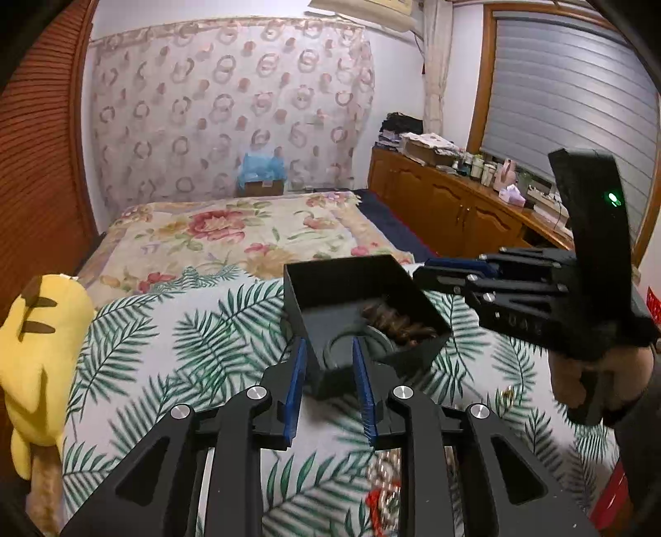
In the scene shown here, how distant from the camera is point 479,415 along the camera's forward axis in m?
0.060

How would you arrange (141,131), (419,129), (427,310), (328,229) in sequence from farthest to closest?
(419,129), (141,131), (328,229), (427,310)

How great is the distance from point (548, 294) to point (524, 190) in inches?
65.99

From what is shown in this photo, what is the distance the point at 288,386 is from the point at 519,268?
0.176m

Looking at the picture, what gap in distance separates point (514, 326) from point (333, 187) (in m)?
2.204

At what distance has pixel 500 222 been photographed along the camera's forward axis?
1.133 metres

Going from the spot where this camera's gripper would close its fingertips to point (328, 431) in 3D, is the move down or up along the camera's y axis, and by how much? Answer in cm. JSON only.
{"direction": "down", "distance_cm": 8.8}

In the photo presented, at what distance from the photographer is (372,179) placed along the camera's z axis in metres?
2.210

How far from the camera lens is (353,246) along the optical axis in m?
0.988

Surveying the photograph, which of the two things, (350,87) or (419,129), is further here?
(419,129)

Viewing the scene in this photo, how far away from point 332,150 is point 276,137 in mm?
483

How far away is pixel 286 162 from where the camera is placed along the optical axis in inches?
74.91

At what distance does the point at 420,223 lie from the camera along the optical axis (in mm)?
1745

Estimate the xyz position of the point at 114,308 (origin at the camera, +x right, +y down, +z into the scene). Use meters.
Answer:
(-0.280, 0.035, 0.240)

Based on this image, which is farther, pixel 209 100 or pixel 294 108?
pixel 294 108

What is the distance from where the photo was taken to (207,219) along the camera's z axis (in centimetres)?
105.5

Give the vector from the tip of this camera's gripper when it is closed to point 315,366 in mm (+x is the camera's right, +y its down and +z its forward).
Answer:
(-11, 29, 52)

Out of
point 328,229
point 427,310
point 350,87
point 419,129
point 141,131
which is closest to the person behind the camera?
point 427,310

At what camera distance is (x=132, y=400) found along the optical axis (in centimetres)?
16.4

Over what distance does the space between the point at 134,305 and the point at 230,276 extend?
0.405 meters

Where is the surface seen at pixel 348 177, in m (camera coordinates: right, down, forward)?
(0.161, -0.920, 2.130)

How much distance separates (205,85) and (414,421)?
6.901ft

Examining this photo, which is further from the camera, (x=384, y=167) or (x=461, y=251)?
(x=384, y=167)

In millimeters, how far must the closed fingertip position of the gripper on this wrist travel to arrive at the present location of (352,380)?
82

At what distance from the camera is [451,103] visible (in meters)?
1.565

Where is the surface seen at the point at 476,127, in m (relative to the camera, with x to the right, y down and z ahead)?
(1.126, -1.179, 1.449)

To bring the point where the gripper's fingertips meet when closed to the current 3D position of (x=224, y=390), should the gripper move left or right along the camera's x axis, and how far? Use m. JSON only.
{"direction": "left", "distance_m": 0.093}
